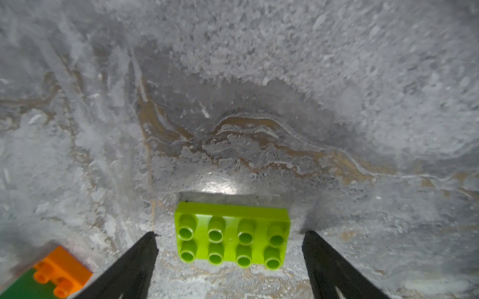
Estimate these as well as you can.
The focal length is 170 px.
Is the green square brick at 242,235 more than 2 centimeters wide, edge to edge?
A) No
B) Yes
B
Can you tell how far the green square brick at 242,235 is from the camera?
A) 9.1 centimeters
B) 18.7 centimeters
C) 4.5 centimeters
A
Please tell me how long the green square brick at 242,235 is.
A) 3.6 centimeters
B) 6.0 centimeters
B
